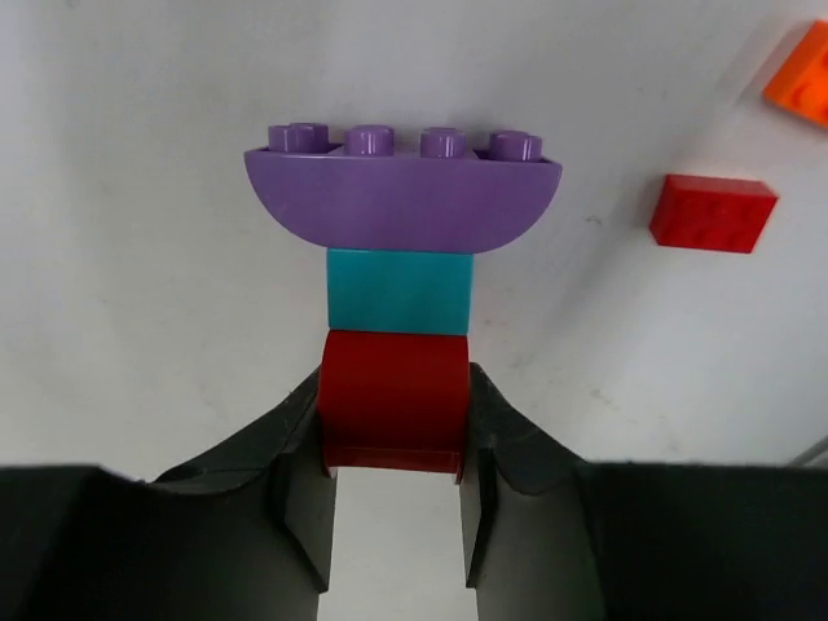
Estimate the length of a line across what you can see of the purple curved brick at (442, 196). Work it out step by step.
True span: about 5.9 cm
Opposite edges: (266, 207), (555, 190)
Span in pixels = sqrt((555 - 266)^2 + (207 - 190)^2) = 289 px
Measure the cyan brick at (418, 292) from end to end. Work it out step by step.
True span: about 3.2 cm
Opposite edges: (327, 289), (469, 294)
Span in pixels = sqrt((469 - 327)^2 + (294 - 289)^2) = 142 px
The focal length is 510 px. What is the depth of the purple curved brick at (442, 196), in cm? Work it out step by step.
Distance from the camera = focal length * true span / span in pixels = 510 * 5.9 / 289 = 10.4 cm
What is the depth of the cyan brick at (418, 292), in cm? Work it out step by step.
Distance from the camera = focal length * true span / span in pixels = 510 * 3.2 / 142 = 11.5 cm
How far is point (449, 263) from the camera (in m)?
0.110
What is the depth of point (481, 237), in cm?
10.6
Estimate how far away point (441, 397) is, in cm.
11.1
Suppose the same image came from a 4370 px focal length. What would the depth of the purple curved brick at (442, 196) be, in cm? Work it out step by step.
Distance from the camera = focal length * true span / span in pixels = 4370 * 5.9 / 289 = 89.2 cm
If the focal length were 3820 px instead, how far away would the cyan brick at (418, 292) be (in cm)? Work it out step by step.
Distance from the camera = focal length * true span / span in pixels = 3820 * 3.2 / 142 = 86.1 cm
